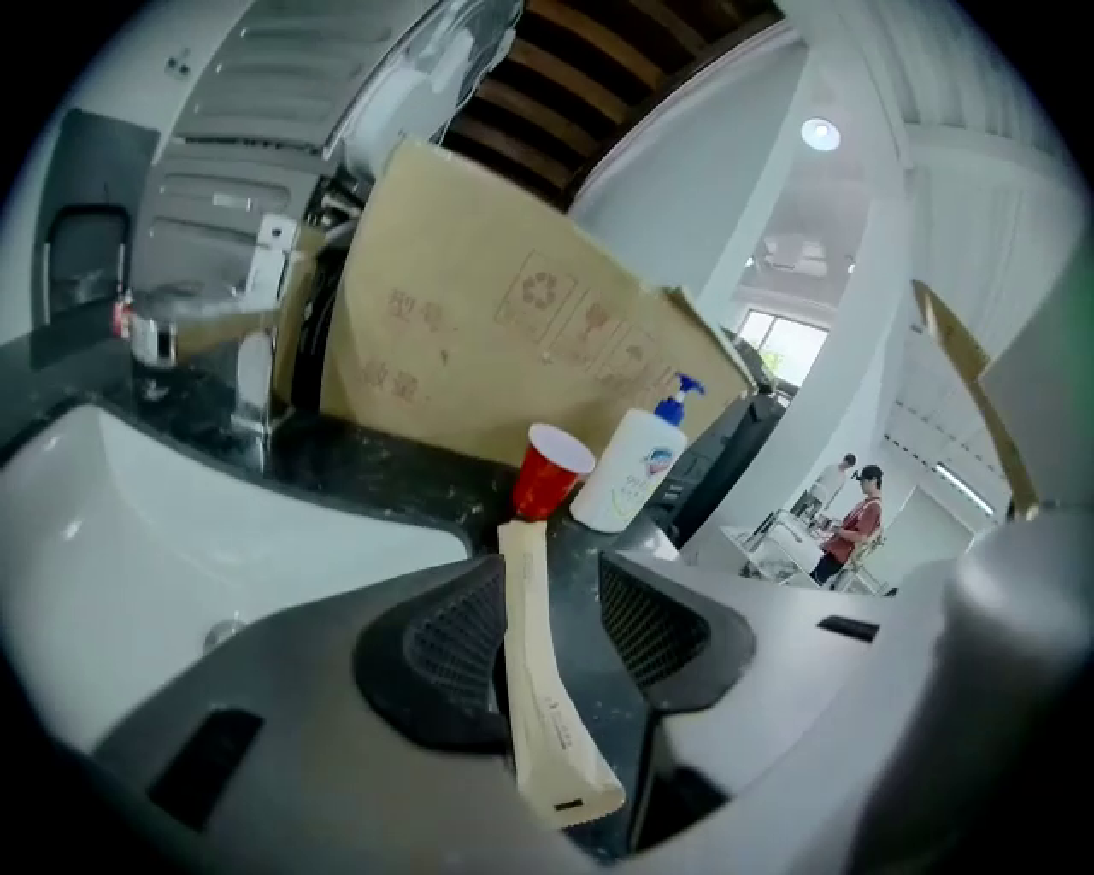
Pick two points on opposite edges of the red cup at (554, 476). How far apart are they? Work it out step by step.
Physical span ≈ 5.5 cm
Edge pixels: (521, 468), (575, 482)
Span in the image = sqrt((575 - 521)^2 + (482 - 468)^2) = 56 px
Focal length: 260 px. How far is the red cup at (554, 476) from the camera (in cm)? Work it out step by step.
Distance from the camera = focal length * physical span / span in the image = 260 * 5.5 / 56 = 25.5 cm
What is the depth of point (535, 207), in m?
0.175
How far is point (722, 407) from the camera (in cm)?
35.7
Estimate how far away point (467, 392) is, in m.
0.262
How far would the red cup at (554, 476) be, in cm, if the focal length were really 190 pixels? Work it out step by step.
Distance from the camera = focal length * physical span / span in the image = 190 * 5.5 / 56 = 18.7 cm
